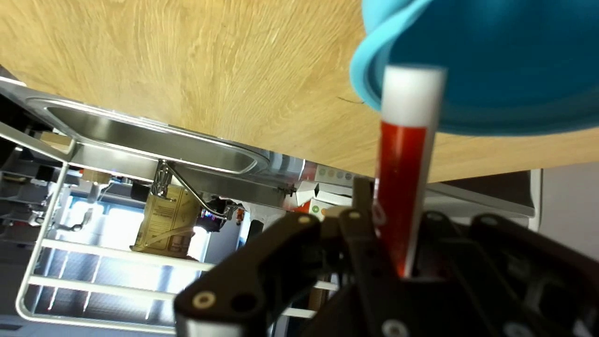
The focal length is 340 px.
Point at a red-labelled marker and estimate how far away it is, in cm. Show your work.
Position in the image: (412, 83)
Edge pixels: (378, 166), (427, 173)
Apparent span = √((427 - 378)² + (173 - 166)²) = 49 px
Actual span ≈ 1.6 cm
Depth = focal length · actual span / apparent span = 340 · 1.6 / 49 = 11.1 cm
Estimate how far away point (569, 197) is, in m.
0.716
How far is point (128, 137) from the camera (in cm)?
83.4
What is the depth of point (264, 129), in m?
0.465
